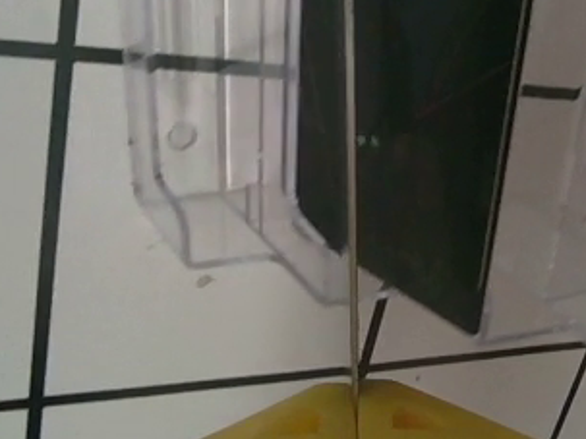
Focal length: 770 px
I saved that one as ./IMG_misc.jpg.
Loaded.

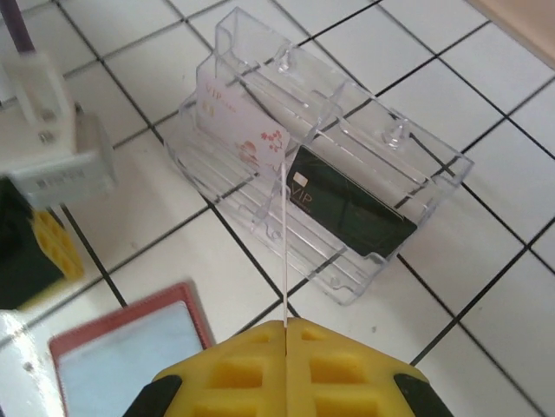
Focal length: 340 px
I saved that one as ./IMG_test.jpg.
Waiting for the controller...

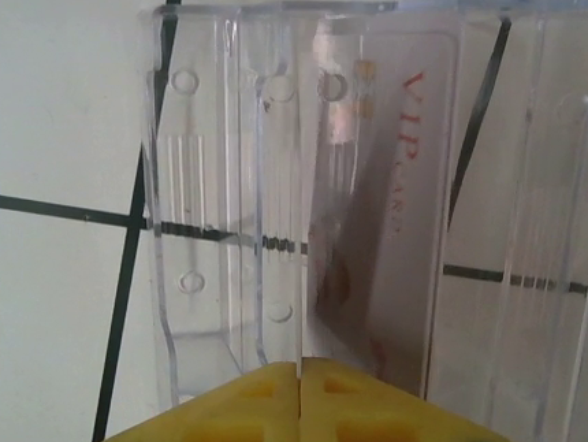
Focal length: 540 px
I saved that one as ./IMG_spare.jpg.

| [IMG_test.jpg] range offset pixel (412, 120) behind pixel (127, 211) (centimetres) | 6 |
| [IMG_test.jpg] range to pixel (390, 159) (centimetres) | 32 |
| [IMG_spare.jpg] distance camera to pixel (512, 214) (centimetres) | 19 |
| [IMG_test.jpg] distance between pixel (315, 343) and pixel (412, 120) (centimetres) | 32 |
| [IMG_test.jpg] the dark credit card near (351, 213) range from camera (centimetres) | 23 |
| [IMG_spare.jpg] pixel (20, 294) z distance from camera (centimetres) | 16 |
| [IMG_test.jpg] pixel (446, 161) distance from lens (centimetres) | 33 |
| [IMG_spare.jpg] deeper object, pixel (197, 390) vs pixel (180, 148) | pixel (197, 390) |
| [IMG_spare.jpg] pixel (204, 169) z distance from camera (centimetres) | 16 |
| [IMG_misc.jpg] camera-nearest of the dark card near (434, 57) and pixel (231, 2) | dark card near (434, 57) |
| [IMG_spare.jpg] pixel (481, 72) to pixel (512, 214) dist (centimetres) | 5 |
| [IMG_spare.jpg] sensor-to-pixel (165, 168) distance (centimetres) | 16 |
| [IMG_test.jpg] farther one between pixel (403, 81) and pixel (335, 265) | pixel (403, 81) |
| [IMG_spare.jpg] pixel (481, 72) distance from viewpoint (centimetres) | 17 |
